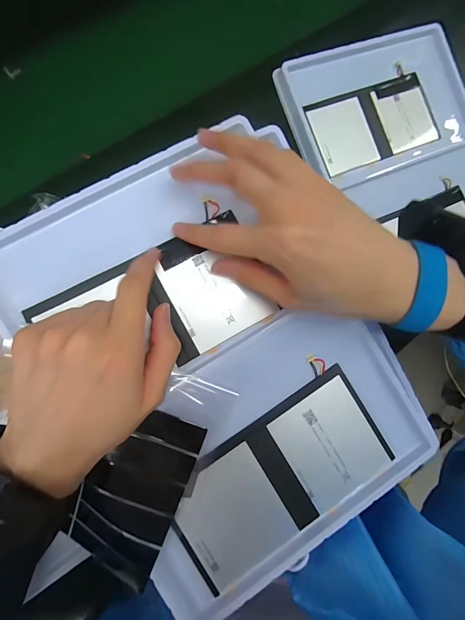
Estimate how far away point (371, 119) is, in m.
0.381
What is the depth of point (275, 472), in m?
0.234
